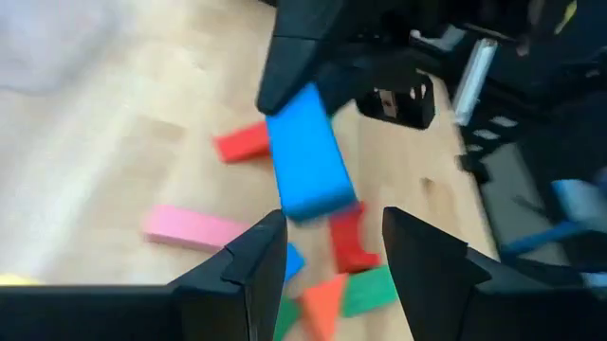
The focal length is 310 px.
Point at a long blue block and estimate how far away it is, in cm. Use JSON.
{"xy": [305, 162], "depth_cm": 10.3}
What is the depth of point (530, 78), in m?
0.567
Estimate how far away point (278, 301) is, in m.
0.089
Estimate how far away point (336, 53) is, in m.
0.125
